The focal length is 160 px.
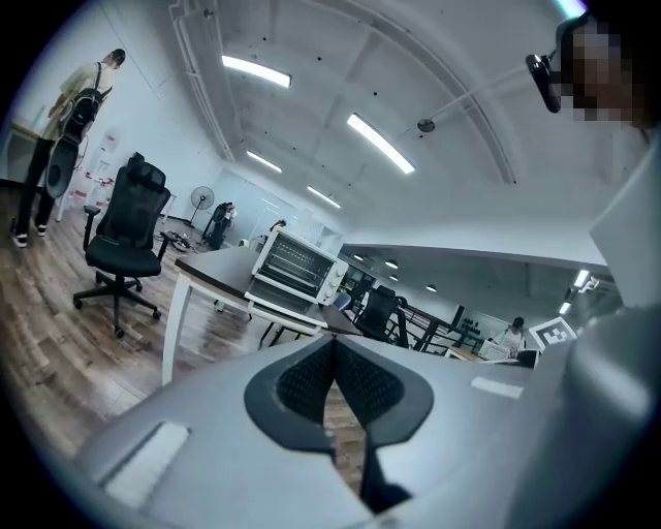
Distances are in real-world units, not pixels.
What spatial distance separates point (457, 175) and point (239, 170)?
19.142ft

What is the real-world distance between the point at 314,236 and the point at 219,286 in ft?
16.171

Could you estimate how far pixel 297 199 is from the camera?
493.5 centimetres

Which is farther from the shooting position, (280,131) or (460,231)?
(280,131)

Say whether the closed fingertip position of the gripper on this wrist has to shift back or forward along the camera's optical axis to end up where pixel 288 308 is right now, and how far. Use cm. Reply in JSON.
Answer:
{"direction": "forward", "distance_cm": 41.1}

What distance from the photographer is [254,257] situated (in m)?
1.119

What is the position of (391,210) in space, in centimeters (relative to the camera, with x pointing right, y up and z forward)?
(170.0, 145.5, 410.0)

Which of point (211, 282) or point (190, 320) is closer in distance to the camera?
point (211, 282)

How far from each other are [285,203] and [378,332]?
178.88 inches

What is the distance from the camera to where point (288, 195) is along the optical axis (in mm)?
4818

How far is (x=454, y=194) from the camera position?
2.517 m

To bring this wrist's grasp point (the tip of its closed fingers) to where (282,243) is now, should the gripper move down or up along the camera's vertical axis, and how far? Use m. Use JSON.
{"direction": "up", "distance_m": 0.137}

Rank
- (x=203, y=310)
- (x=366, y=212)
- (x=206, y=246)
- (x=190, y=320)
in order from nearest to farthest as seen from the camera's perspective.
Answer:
(x=190, y=320) < (x=203, y=310) < (x=206, y=246) < (x=366, y=212)

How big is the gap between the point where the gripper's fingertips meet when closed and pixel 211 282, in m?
0.490

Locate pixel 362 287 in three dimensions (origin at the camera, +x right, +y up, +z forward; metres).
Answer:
(0.660, -0.557, 3.294)

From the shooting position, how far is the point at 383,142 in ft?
5.571

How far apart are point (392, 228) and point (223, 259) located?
3.813 meters

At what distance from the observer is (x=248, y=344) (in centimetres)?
116.2

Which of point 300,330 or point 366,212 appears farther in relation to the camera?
point 366,212

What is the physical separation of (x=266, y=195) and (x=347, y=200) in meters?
2.744

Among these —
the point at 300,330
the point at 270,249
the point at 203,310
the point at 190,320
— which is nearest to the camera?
the point at 300,330

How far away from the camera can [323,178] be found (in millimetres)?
4864

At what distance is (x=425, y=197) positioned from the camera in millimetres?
3200

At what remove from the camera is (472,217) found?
204.7cm

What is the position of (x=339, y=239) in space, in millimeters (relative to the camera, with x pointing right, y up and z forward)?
(285, 823, 5563)

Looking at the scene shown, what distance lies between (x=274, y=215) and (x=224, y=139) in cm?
261.6

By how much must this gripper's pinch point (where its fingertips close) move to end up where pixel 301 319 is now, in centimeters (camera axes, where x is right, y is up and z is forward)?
(-11.5, -15.2, 41.7)
